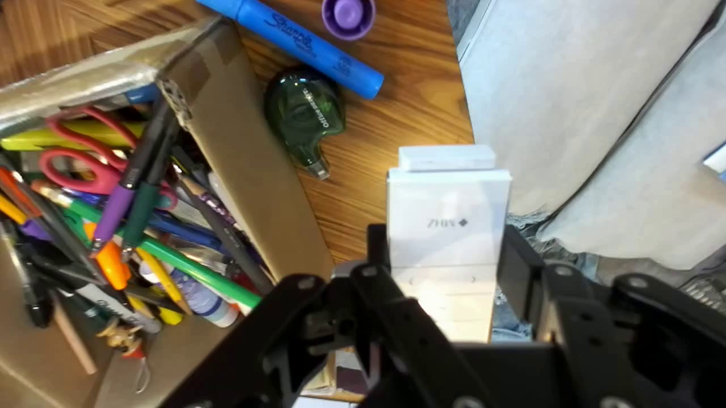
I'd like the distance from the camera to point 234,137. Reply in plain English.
Looking through the camera, point 234,137 is about 8.3 in away.
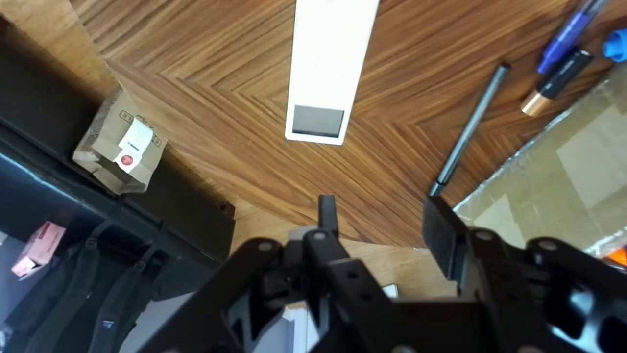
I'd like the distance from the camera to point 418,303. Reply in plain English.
Looking through the camera, point 418,303 is about 3.7 in away.
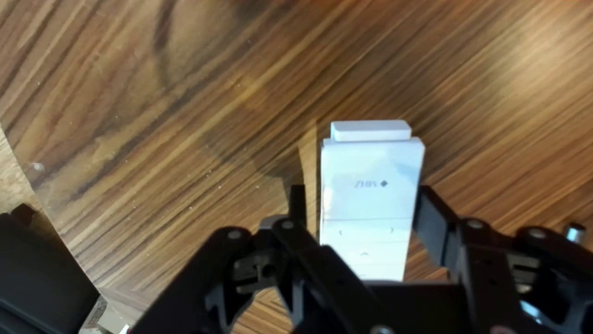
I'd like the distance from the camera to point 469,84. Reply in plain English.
Looking through the camera, point 469,84 is about 5.9 in away.
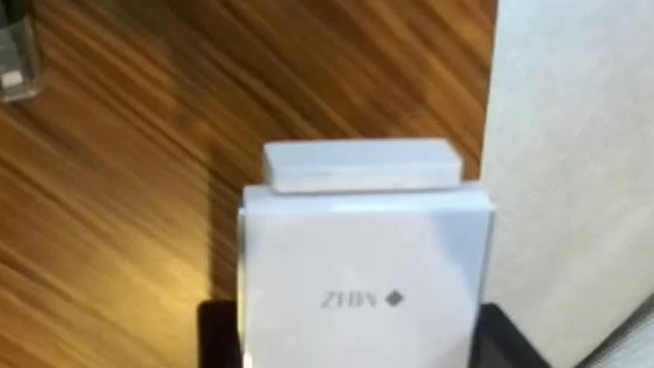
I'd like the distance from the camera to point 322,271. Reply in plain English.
Looking through the camera, point 322,271 is about 5.8 in away.
